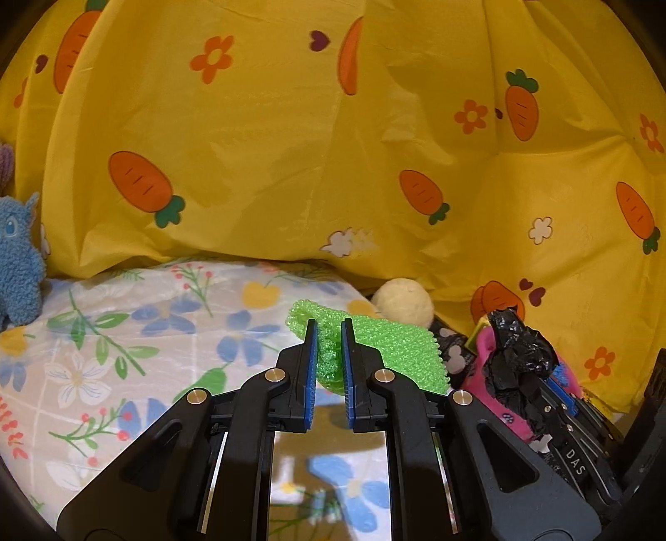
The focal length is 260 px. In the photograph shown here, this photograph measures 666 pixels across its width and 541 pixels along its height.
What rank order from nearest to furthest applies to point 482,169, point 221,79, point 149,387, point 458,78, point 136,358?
1. point 149,387
2. point 136,358
3. point 221,79
4. point 458,78
5. point 482,169

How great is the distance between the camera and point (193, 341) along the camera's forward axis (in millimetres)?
293

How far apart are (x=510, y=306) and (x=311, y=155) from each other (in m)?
0.57

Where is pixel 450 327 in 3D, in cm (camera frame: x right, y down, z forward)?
(33.0, 17.0, 62.3)

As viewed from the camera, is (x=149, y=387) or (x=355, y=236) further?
(x=355, y=236)

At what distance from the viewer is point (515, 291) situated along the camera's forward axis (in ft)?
1.59

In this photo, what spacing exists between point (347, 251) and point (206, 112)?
333 mm

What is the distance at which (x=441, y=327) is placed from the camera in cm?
61.0

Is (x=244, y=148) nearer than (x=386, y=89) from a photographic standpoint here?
Yes

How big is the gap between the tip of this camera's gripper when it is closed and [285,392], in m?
0.06

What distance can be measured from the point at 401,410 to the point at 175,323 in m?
0.35

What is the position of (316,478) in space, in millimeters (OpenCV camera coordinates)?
(-12, 207, 181)

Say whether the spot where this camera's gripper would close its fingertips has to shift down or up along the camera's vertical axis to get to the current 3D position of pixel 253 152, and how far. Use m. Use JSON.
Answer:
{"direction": "up", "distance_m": 0.192}

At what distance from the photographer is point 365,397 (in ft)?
0.23

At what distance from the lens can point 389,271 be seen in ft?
1.93

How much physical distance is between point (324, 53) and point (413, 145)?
0.29m

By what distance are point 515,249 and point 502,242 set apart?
0.04m

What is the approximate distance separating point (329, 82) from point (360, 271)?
369mm

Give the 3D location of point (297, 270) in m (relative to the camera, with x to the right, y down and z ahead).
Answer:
(-0.063, 0.010, 0.496)

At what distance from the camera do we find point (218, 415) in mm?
63

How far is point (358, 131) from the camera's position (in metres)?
0.37

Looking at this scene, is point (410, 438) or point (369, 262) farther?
point (369, 262)

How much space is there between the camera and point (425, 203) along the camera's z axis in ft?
1.81

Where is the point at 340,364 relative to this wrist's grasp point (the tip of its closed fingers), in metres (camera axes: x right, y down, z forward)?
(0.006, 0.014, -0.012)

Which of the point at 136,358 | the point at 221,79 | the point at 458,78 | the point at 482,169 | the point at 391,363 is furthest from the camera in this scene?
the point at 482,169

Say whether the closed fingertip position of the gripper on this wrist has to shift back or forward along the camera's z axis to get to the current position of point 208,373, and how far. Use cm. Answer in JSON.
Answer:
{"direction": "forward", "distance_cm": 12.9}

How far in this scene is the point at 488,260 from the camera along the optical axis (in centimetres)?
55.0
